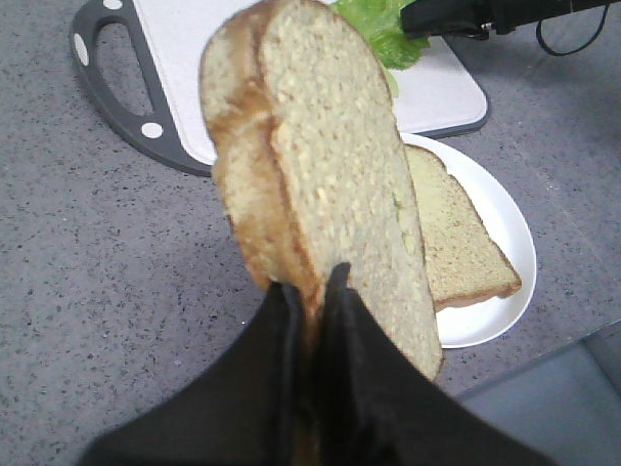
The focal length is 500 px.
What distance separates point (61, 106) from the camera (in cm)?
38.2

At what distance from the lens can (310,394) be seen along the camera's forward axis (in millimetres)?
110

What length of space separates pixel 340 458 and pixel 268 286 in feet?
0.144

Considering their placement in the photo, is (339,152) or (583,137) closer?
(339,152)

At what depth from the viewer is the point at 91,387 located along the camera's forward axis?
28.9 cm

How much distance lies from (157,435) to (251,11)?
9.8 cm

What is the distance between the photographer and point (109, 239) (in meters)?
0.336

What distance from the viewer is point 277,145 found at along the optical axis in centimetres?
11.2

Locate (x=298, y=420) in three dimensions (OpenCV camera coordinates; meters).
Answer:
(-0.003, 0.039, 0.108)

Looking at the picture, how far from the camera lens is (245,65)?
112 mm

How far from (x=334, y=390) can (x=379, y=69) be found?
128 mm

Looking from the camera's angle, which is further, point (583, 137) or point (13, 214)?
point (583, 137)

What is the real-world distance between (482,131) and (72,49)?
37.1 centimetres

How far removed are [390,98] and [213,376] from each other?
0.145 metres

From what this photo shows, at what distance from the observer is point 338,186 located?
135mm

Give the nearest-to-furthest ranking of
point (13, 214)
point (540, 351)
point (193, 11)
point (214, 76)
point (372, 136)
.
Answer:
point (214, 76)
point (372, 136)
point (13, 214)
point (540, 351)
point (193, 11)

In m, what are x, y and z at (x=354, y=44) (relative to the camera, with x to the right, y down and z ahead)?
(0.015, -0.062, 0.164)

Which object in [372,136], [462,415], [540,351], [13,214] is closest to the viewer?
[462,415]

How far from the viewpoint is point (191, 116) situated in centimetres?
39.8

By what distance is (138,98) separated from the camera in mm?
401

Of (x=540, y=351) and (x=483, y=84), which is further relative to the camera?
(x=483, y=84)

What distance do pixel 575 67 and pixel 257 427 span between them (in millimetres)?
632

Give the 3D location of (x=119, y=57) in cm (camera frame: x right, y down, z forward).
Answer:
(-16.1, -14.7, 42.0)
